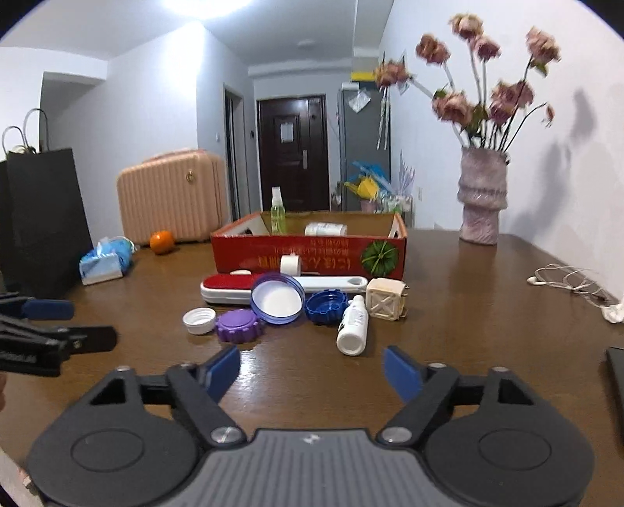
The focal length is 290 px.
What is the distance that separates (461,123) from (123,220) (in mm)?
876

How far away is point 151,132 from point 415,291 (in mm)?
3246

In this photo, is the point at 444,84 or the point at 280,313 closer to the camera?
the point at 280,313

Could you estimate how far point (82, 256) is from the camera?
0.54 m

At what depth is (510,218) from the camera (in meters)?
0.78

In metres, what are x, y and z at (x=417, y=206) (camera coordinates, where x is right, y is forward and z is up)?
(0.771, 1.993, 0.538)

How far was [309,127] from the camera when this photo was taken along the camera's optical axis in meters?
4.40

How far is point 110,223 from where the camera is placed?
9.600ft

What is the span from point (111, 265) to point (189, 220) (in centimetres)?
24.9

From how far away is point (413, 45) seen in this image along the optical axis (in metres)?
1.50

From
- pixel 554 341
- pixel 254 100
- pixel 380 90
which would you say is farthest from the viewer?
pixel 254 100

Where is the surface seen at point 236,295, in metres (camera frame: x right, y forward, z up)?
(-0.103, 0.380, -0.022)

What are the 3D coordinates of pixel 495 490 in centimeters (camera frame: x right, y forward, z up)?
(3.5, 3.6, -4.1)

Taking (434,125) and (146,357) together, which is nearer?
(146,357)

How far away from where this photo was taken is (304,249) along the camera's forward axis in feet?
1.50

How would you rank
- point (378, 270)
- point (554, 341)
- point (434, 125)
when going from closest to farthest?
point (554, 341) → point (378, 270) → point (434, 125)

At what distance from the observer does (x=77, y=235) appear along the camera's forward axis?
0.52m

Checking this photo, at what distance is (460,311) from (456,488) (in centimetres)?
35.5

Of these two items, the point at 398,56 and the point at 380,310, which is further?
the point at 398,56

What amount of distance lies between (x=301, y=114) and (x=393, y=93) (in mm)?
2321

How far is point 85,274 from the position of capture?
47.9cm

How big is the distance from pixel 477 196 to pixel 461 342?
462 mm

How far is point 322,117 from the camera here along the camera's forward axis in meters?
4.31
